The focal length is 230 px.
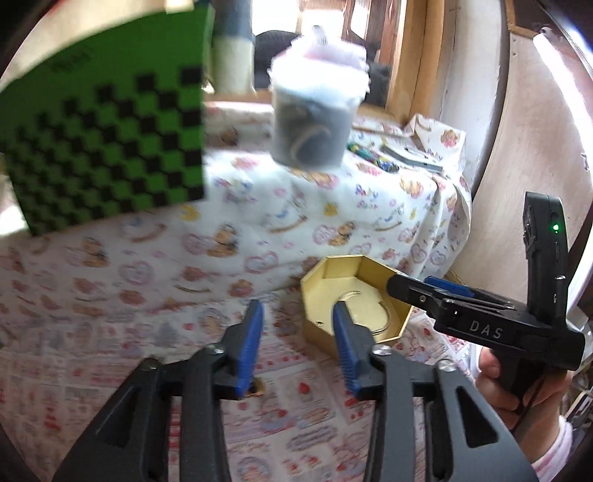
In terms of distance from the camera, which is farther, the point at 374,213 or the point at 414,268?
the point at 414,268

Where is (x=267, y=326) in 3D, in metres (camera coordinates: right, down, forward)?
(-0.029, 0.085, 0.233)

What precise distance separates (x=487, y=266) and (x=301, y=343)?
33.8 centimetres

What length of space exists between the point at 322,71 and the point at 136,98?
13.8 centimetres

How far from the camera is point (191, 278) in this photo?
217mm

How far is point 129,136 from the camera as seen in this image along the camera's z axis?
96 millimetres

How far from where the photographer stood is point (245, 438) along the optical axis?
0.139 meters

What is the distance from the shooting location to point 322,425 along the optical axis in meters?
0.154

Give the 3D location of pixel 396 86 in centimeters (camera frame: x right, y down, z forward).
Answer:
(18.6, -29.5, 31.0)

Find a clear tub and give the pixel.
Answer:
[314, 122]

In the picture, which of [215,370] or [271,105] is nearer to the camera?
[215,370]

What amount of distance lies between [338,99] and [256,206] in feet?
0.390

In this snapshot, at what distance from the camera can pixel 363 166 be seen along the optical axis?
0.786ft

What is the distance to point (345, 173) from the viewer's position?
21.6 cm

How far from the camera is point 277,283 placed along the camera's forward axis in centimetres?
27.1

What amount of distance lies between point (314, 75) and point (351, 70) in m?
0.036

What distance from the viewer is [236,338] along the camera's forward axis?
0.255ft

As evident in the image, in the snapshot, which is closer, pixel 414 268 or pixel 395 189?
pixel 395 189
